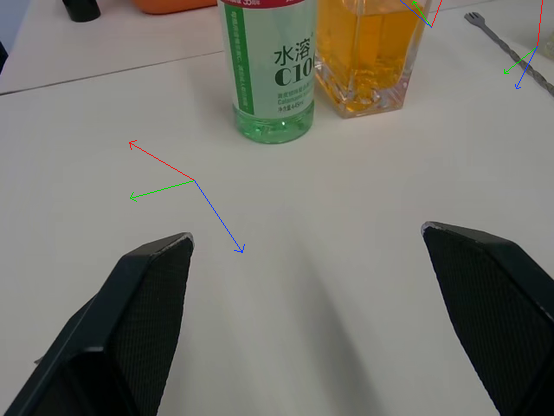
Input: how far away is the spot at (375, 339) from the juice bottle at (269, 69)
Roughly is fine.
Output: About 16 cm
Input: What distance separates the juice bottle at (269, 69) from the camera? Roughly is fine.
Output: About 21 cm
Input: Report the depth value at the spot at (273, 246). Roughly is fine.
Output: About 19 cm
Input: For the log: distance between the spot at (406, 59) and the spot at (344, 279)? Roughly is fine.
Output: About 16 cm
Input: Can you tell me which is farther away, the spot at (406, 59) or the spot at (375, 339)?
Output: The spot at (406, 59)
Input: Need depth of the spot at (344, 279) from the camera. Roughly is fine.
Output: About 18 cm
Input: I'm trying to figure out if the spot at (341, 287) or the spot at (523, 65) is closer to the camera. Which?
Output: The spot at (341, 287)
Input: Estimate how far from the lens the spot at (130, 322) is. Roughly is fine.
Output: About 6 cm
